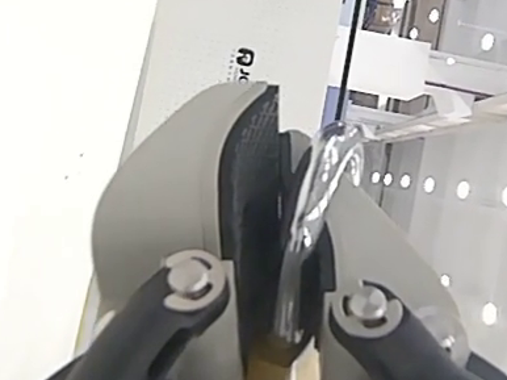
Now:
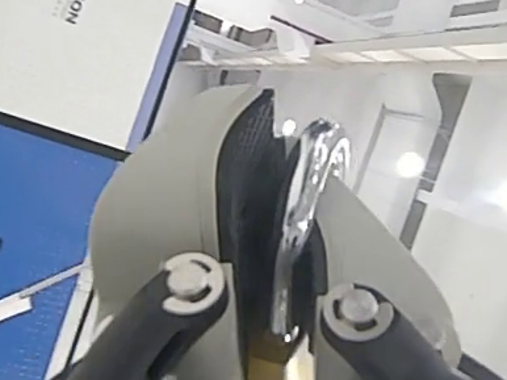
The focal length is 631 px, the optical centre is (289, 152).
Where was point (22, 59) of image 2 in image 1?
hidden
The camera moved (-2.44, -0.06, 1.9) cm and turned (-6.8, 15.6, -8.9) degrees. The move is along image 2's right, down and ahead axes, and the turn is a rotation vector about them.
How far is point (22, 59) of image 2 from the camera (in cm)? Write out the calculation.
In image 1: hidden, so can't triangulate
Depth by eye ≈ 279.8 cm
